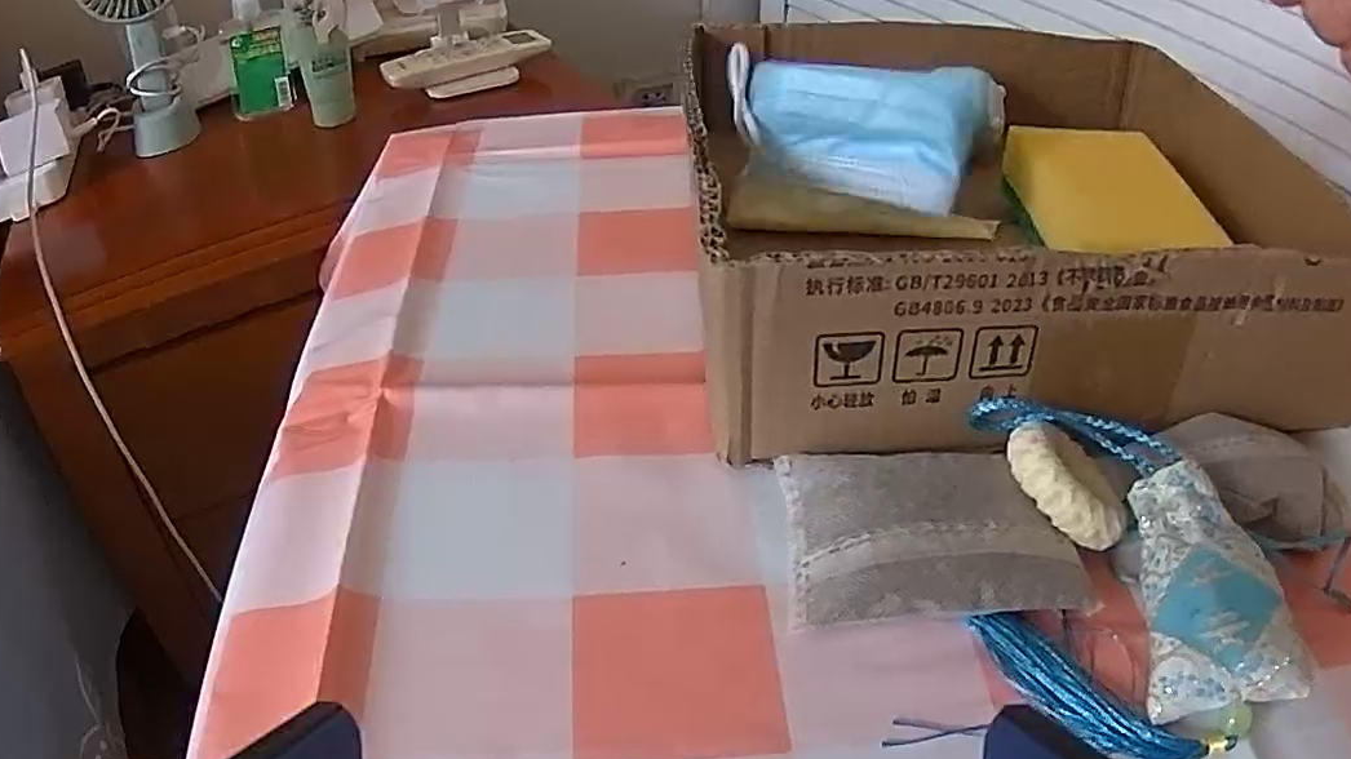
Is the grey cloth pouch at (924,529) too wide for fingers limited to a 3 centimeters opening?
Options: No | Yes
Yes
The sponge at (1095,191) doesn't move. Which way, right or left, does the cardboard box at (837,342) need to travel in the image to reach it?
Options: right | left
right
left or right: which way should the grey cloth pouch move to be centred horizontally in the shot?
Options: left | right
left
In the image, to move the grey cloth pouch to the cardboard box at (837,342), is the direction down or up?
Options: up | down
up
